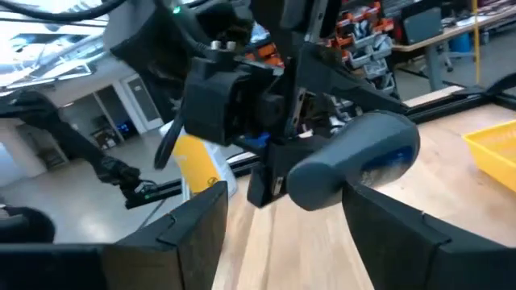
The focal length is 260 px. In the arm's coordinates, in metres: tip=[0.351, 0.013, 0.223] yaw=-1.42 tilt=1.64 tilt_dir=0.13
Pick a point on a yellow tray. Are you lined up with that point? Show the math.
Yellow tray: pixel (492, 142)
Where the gripper would land if lowered vertically: below the image
Error right in the image: about 0.296 m
Error up in the image: about 0.277 m
Image right, in the arm's axes = (cos(yaw), sin(yaw)) = (cos(-1.42), sin(-1.42)) = (0.150, -0.989)
Image up, in the arm's axes = (-sin(yaw), cos(yaw)) = (0.989, 0.150)
Move = error right * image right + error up * image up = 0.296 * (0.150, -0.989) + 0.277 * (0.989, 0.150) = (0.318, -0.251) m
Goal = tip + move = (0.351, 0.013) + (0.318, -0.251) = (0.669, -0.238) m
Distance to move = sqrt(0.318^2 + (-0.251)^2) = 0.405 m
Lined up (within 0.02 m)? 0.405 >= 0.02, so no
